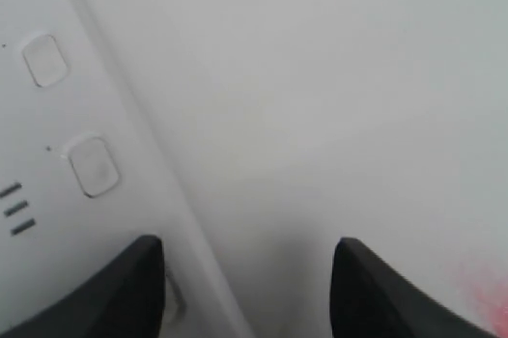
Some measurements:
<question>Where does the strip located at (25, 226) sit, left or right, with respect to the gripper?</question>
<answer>left</answer>
